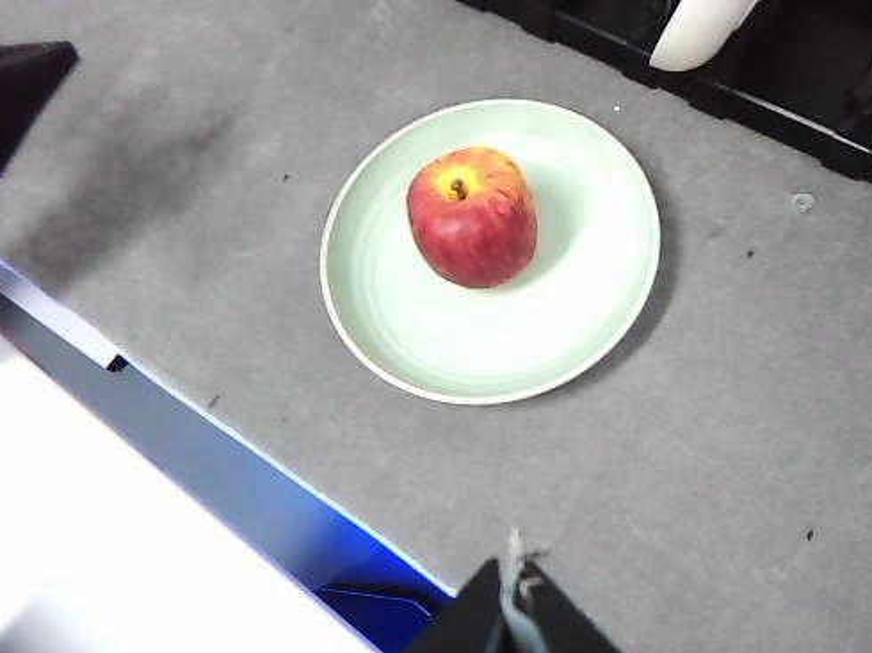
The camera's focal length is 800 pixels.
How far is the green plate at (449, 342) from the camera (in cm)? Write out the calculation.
Real size: about 19.6 cm
Edge pixels: (321, 251), (657, 251)
Apparent size = 657 - 321 = 336 px
Depth = focal length * real size / apparent size = 800 * 19.6 / 336 = 46.7 cm
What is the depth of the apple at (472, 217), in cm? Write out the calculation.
Real size: about 7.5 cm
Edge pixels: (451, 152), (495, 285)
Apparent size = sqrt((495 - 451)^2 + (285 - 152)^2) = 140 px
Depth = focal length * real size / apparent size = 800 * 7.5 / 140 = 42.9 cm
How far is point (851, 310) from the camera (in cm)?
44.7
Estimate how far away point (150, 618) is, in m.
0.442
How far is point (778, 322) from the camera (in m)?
0.451
